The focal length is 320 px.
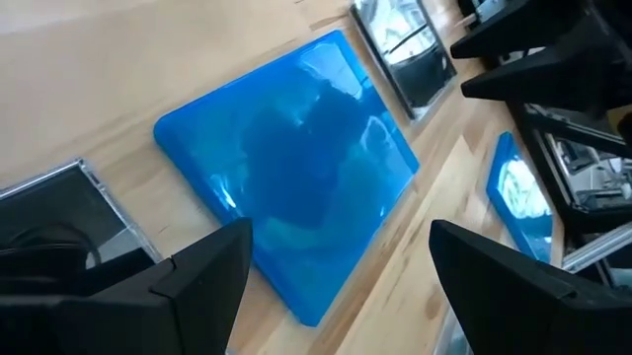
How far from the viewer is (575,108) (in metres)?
0.194

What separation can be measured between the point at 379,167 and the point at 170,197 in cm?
15.2

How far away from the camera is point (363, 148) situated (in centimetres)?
24.0

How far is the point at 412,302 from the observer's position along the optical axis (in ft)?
0.842

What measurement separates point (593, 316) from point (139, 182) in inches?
6.35

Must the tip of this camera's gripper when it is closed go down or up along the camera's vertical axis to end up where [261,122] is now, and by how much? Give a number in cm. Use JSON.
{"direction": "up", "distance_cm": 5.3}

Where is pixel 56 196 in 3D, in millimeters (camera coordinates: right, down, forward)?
(-104, 6, 126)

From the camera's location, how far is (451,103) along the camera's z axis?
15.53 inches

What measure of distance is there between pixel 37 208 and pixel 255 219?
9.0cm

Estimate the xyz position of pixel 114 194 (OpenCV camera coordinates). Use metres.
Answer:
(-0.090, 0.006, 0.140)

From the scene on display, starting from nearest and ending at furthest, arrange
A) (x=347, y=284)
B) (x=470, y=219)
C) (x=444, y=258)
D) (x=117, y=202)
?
(x=444, y=258) → (x=117, y=202) → (x=347, y=284) → (x=470, y=219)

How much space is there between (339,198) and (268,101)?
0.077 meters

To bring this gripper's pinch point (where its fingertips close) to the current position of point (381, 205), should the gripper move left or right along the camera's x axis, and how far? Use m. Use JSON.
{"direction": "right", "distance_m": 0.037}

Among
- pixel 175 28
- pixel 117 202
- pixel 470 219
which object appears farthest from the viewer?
pixel 470 219

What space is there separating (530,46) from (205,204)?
0.262 m

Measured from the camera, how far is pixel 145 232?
0.145 metres

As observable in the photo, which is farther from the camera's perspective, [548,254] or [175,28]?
[548,254]

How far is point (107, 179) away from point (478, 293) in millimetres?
149

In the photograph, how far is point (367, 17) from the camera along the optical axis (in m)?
0.307

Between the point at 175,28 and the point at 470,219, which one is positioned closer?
the point at 175,28

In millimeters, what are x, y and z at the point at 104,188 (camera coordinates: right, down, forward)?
(-93, 4, 137)

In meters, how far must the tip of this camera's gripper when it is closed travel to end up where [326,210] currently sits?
0.093

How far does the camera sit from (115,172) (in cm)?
14.2

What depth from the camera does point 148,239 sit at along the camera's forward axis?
14.5 cm

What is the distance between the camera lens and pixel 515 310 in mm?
69

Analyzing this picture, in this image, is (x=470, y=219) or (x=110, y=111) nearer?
(x=110, y=111)

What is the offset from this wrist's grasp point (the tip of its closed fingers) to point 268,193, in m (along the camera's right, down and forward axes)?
(-0.038, -0.012, 0.069)
